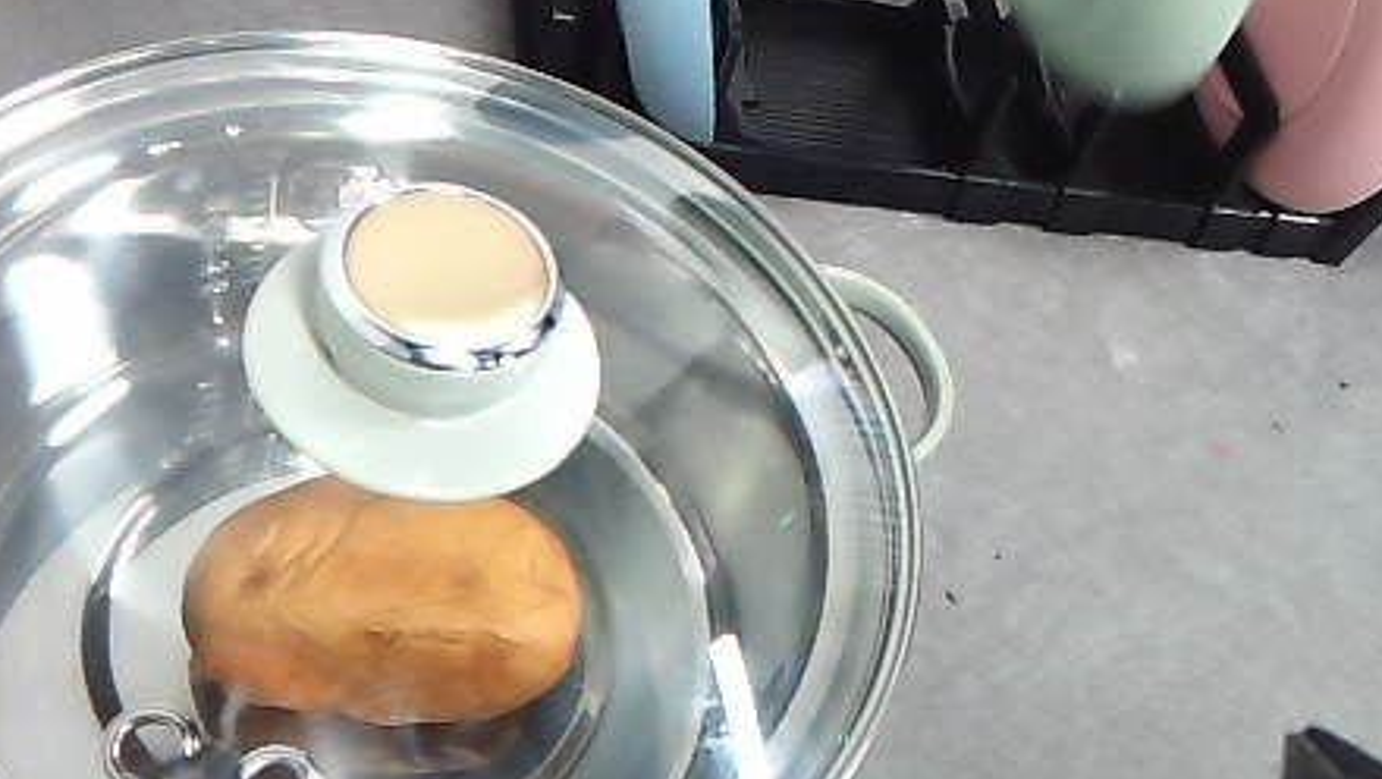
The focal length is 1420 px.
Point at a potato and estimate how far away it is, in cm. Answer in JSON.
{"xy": [334, 598], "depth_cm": 33.5}
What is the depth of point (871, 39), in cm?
67.4
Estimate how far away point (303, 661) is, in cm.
33.8
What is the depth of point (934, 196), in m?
0.621
